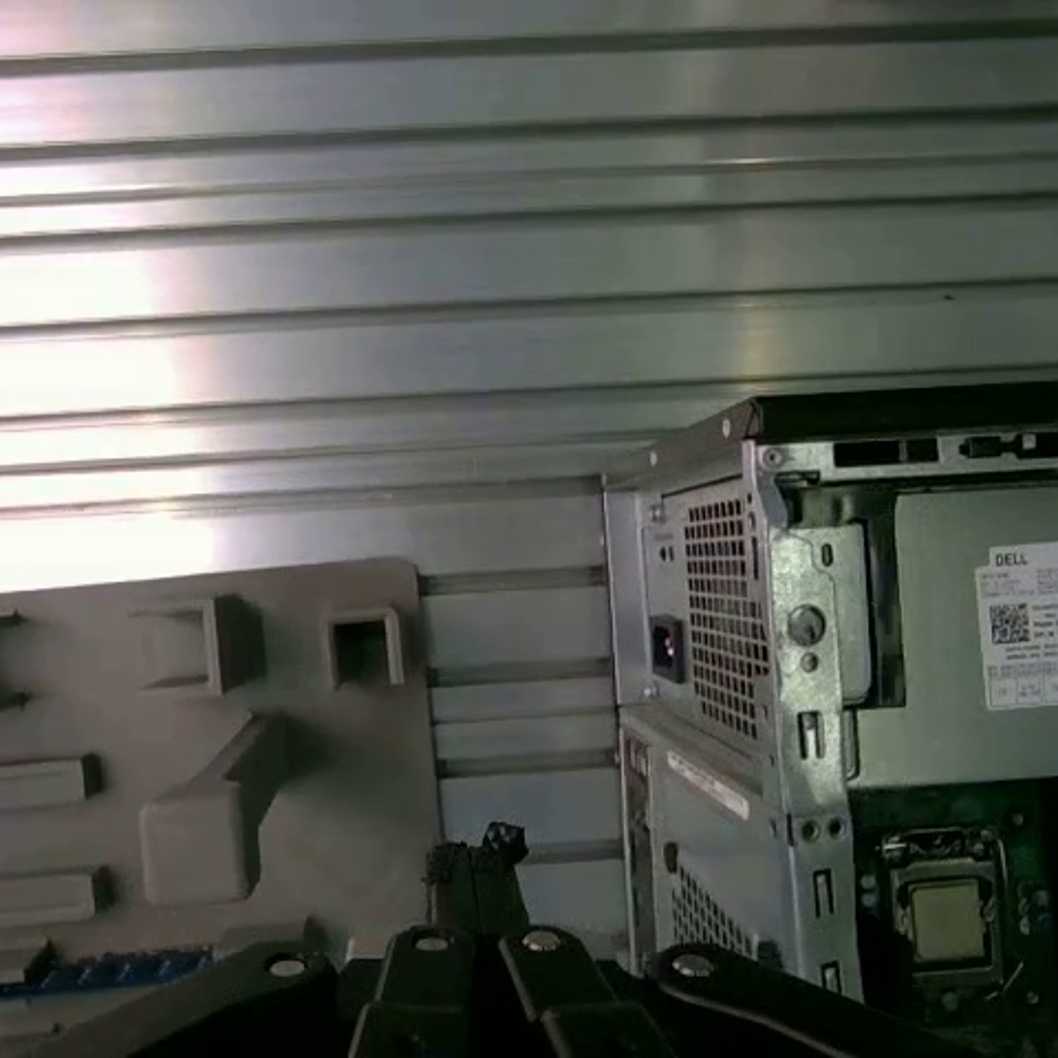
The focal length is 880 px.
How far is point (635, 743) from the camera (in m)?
0.347
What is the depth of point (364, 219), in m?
0.385
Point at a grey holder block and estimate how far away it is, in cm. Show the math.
Location: (201, 825)
Opposite edges: (142, 811), (265, 811)
Size in the image = 265 - 142 = 123 px
True size ≈ 3.5 cm
Depth = focal length × true size / size in the image = 880 × 3.5 / 123 = 25.0 cm
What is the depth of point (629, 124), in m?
0.388
